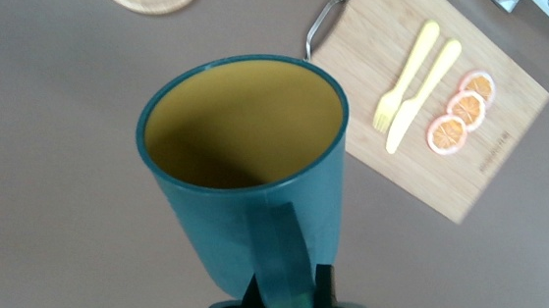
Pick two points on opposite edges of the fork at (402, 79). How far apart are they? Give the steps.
Real size ≈ 15.9 cm
Edge pixels: (375, 129), (434, 21)
Size in pixels = sqrt((434 - 375)^2 + (129 - 21)^2) = 123 px
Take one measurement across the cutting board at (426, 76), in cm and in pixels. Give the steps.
Real size ≈ 23.8 cm
Edge pixels: (365, 163), (467, 20)
Size in pixels = sqrt((467 - 365)^2 + (163 - 20)^2) = 176 px
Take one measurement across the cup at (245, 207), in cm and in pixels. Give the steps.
Real size ≈ 6.4 cm
Edge pixels: (189, 240), (342, 152)
Size in pixels = sqrt((342 - 189)^2 + (240 - 152)^2) = 177 px
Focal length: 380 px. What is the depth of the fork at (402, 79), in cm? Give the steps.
Distance = focal length * real size / size in pixels = 380 * 15.9 / 123 = 49.1 cm
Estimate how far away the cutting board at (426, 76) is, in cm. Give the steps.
Distance = focal length * real size / size in pixels = 380 * 23.8 / 176 = 51.4 cm
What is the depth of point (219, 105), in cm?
17.2
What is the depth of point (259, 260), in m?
0.123
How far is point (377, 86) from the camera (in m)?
0.506
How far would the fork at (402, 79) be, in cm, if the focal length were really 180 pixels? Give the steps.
Distance = focal length * real size / size in pixels = 180 * 15.9 / 123 = 23.3 cm
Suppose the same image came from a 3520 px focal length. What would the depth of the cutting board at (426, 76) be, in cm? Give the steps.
Distance = focal length * real size / size in pixels = 3520 * 23.8 / 176 = 476.0 cm
